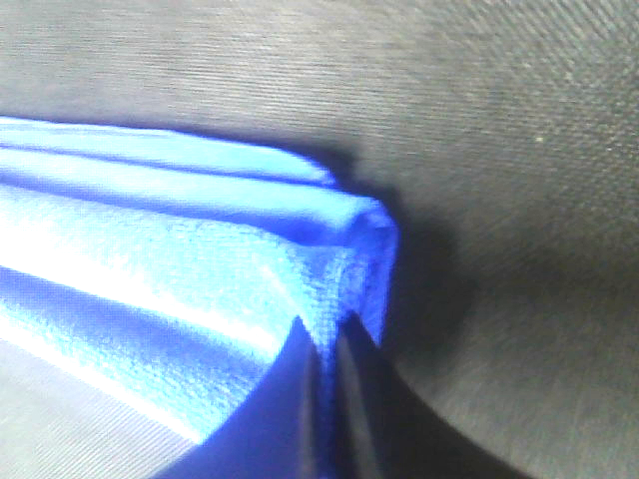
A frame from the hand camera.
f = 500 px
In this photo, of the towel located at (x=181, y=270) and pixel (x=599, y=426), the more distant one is the towel located at (x=181, y=270).
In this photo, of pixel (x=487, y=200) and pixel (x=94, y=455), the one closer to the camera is pixel (x=487, y=200).
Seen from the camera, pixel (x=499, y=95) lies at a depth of 4.8 inches.
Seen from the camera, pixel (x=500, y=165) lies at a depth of 5.0 inches.
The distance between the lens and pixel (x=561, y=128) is 4.7 inches.
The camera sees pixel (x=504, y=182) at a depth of 5.0 inches.
